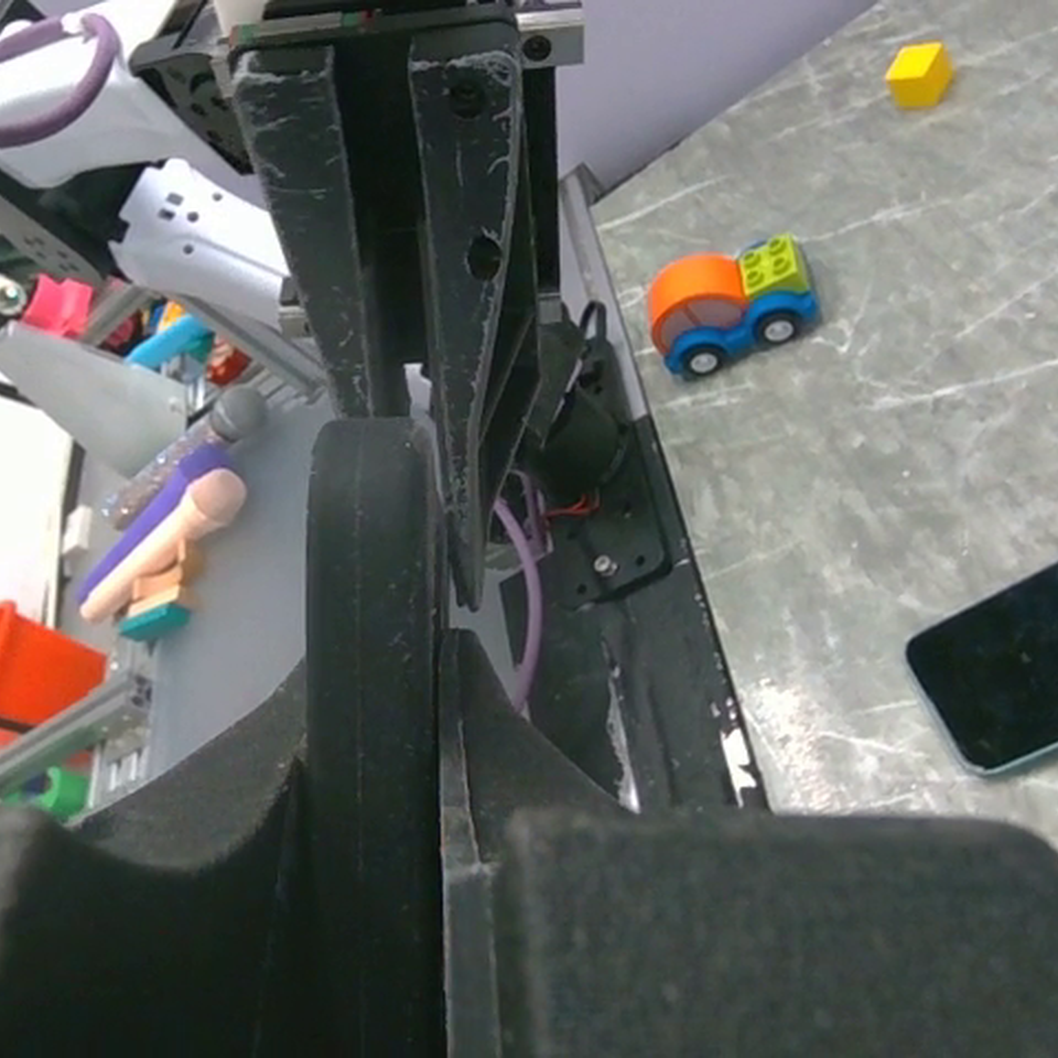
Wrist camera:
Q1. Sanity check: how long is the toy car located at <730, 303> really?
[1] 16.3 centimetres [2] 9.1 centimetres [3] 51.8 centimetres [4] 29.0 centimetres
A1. 2

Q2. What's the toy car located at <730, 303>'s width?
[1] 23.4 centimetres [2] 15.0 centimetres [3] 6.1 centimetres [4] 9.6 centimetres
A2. 3

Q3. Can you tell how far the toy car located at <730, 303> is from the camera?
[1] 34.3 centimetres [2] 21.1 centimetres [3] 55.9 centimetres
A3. 3

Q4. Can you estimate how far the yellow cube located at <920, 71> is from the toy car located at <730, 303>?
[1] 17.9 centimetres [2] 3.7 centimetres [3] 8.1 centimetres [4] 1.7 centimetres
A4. 1

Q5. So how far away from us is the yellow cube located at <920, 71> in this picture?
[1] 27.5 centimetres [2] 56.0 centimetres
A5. 2

